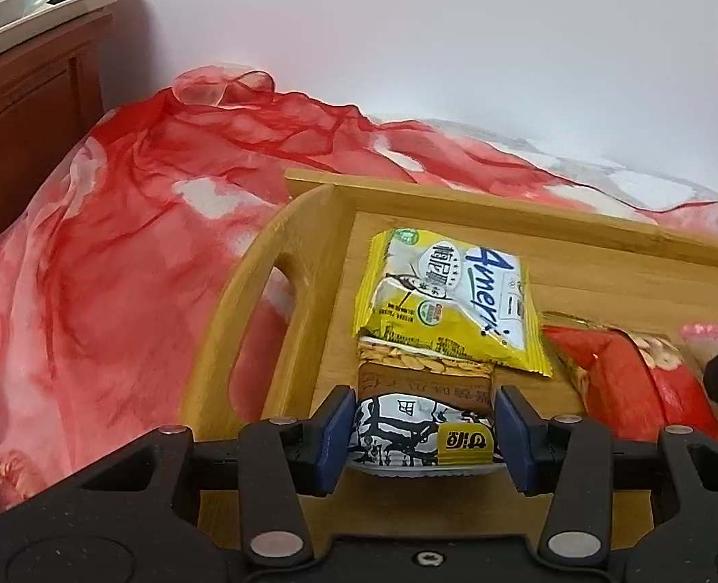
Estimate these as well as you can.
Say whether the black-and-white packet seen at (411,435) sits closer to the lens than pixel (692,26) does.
yes
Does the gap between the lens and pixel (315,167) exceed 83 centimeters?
no
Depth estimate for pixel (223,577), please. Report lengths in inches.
2.1 inches
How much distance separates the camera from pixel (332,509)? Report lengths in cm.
15.6 centimeters
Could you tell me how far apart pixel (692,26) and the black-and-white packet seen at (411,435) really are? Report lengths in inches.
19.5 inches
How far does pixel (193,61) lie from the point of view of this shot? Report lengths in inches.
19.0 inches
